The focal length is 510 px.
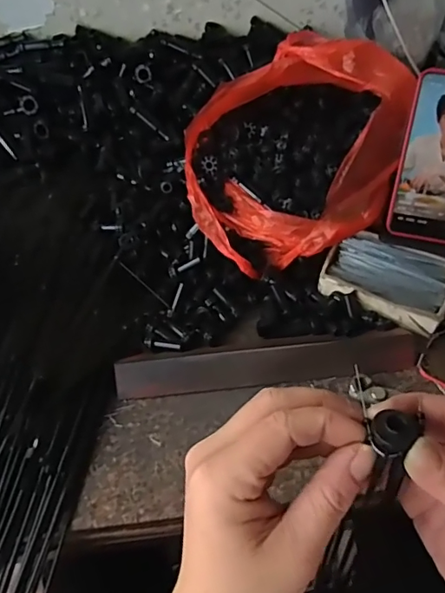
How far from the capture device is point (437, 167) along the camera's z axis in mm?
497

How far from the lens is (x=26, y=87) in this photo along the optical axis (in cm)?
69.3

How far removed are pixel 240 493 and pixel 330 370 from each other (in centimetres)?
29.9

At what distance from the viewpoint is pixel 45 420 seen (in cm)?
45.4

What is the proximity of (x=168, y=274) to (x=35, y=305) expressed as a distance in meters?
0.137

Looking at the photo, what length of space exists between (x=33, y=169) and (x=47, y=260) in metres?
0.164

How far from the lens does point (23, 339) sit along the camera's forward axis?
489mm

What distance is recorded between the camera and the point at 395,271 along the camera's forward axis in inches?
21.35

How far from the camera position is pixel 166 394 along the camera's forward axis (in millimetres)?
486

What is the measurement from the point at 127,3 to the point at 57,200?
1.088 ft

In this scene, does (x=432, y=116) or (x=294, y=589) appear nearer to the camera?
(x=294, y=589)

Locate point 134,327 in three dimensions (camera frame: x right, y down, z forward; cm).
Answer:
(-8.9, 3.0, 51.3)

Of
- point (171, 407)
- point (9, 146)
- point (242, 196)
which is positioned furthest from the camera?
point (9, 146)

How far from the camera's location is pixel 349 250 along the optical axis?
0.557m

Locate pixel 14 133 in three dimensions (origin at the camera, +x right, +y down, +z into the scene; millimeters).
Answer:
(-281, -221, 678)

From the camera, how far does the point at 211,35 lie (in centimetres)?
75.2

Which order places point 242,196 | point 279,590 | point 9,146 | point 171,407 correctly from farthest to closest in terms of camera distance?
point 9,146 → point 242,196 → point 171,407 → point 279,590

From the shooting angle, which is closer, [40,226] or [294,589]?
[294,589]

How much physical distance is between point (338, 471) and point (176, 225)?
15.49 inches

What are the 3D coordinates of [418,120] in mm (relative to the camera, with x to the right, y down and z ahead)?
(194, -175, 492)

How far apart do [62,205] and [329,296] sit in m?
0.325

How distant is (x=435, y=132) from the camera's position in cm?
48.7

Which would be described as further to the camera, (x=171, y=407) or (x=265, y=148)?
(x=265, y=148)
